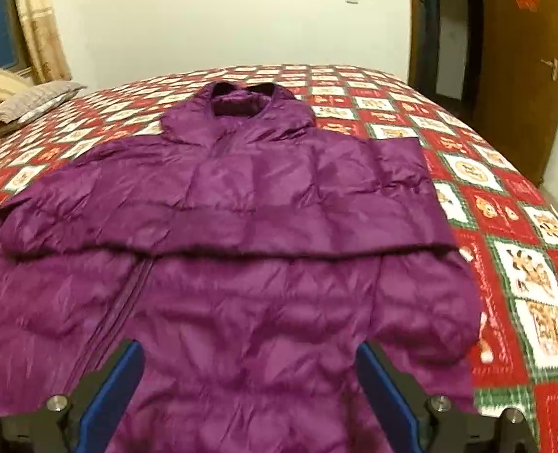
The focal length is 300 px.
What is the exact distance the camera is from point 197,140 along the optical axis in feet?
1.174

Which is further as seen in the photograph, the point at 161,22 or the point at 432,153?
the point at 161,22

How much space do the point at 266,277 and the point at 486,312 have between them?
0.518ft

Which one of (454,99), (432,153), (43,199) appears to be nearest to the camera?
(43,199)

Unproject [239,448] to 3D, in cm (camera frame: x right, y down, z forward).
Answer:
(-1.5, 9.6, 10.1)

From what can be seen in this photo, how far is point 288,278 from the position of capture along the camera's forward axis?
0.167m

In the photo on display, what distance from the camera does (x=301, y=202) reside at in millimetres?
241

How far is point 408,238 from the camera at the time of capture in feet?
0.581

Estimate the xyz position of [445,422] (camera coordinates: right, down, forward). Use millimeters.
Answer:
(48, 51, 58)

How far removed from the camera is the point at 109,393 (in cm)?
6.7

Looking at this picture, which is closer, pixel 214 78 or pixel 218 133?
pixel 218 133

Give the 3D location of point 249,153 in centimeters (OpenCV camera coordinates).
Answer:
(-3.2, -8.3, 32.4)

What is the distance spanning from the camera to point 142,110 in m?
0.626

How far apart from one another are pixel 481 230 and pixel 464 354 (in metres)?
0.157

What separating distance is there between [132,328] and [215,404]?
67 mm

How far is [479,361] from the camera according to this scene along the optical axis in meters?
0.136

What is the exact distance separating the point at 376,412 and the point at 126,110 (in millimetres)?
812

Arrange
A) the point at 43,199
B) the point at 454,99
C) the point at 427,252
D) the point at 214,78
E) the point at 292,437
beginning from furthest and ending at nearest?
the point at 454,99
the point at 214,78
the point at 43,199
the point at 427,252
the point at 292,437

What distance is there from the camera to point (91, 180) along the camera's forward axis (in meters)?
0.292

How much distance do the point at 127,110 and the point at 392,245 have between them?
74.1 cm

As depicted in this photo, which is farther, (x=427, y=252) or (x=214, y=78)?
(x=214, y=78)

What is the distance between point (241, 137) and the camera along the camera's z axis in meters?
0.357

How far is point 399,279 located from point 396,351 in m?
0.042
